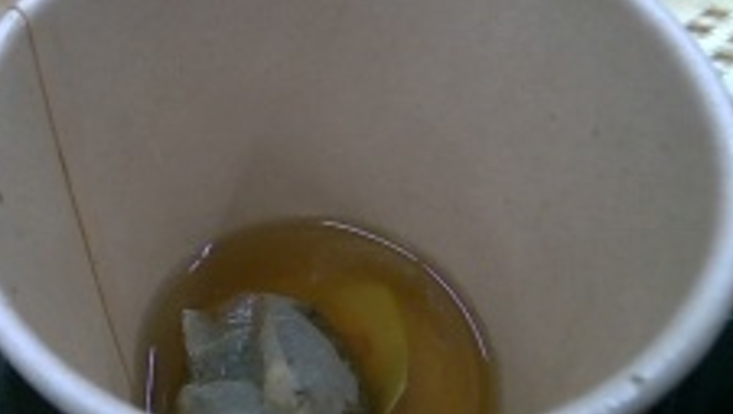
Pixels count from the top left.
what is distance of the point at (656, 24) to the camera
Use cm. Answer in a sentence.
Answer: The estimated depth of the point at (656, 24) from the camera is 7.6cm.
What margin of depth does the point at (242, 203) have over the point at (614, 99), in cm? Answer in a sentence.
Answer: How much farther the point at (242, 203) is than the point at (614, 99) from the camera: 5.2cm.
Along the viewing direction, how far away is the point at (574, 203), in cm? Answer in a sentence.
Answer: The estimated depth of the point at (574, 203) from the camera is 9.3cm.
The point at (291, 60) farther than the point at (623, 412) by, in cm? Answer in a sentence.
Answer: Subtracting the depth of the point at (623, 412) from that of the point at (291, 60) gives 5.3cm.
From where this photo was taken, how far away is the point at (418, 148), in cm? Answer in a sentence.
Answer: As far as I can tell, the point at (418, 148) is 11.9cm from the camera.
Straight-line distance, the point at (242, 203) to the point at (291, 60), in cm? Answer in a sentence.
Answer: The straight-line distance between the point at (242, 203) and the point at (291, 60) is 3.8cm.
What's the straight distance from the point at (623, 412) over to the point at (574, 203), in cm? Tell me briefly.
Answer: The point at (623, 412) and the point at (574, 203) are 4.3cm apart.
